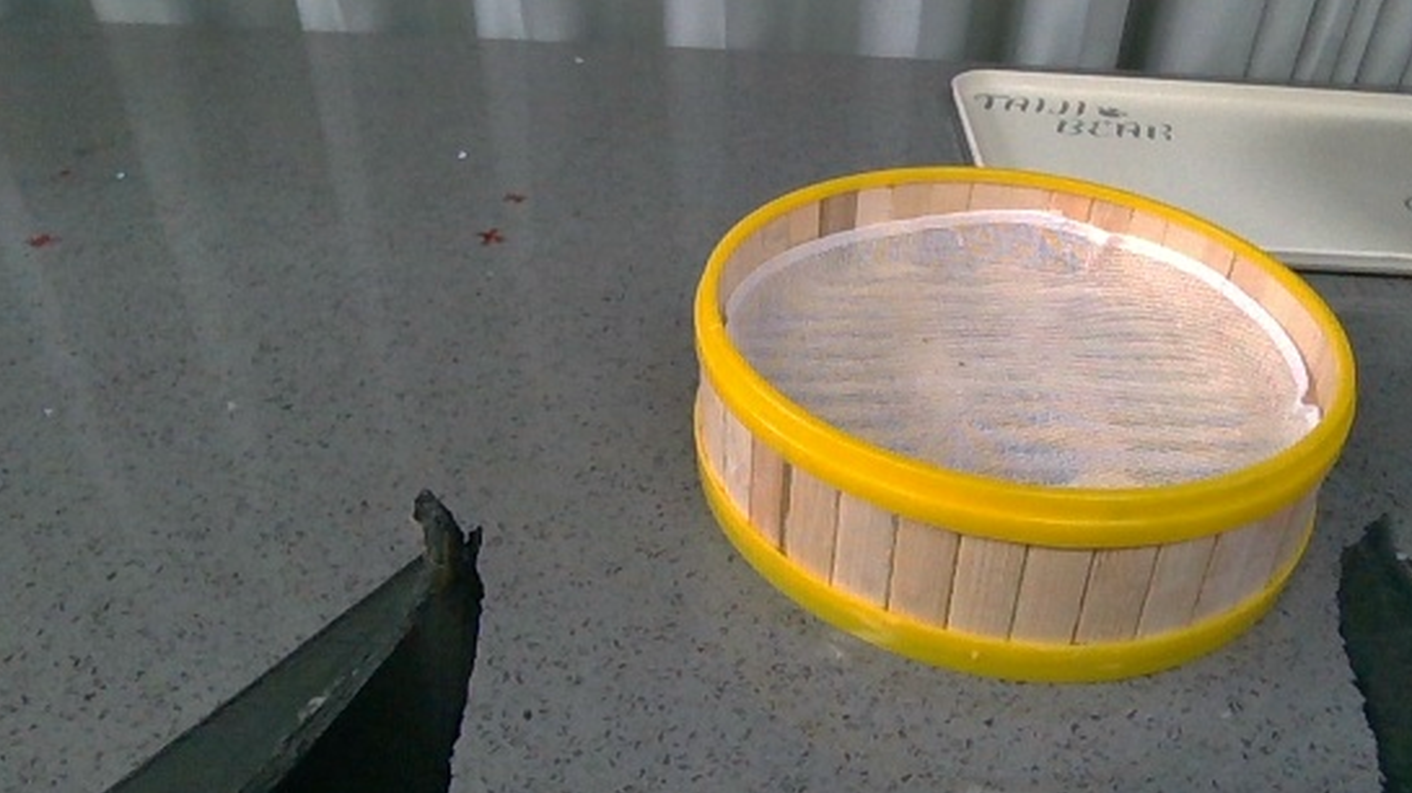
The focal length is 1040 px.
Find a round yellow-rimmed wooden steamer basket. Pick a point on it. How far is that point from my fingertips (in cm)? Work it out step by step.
Where the fingertips would meet: at (897, 578), depth: about 10.2 cm
Round yellow-rimmed wooden steamer basket: at (959, 571), depth: about 27.9 cm
Ahead = object depth - fingertip depth = 27.9 - 10.2 = 17.7 cm
Right of the fingertips: about 3.2 cm
Down from the fingertips: about 3.6 cm
Total distance = sqrt(ahead^2 + right^2 + down^2) = sqrt(17.7^2 + 3.2^2 + 3.6^2) = 18.3 cm
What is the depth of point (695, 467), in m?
0.370
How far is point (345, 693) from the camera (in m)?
0.075
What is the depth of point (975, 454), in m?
0.338
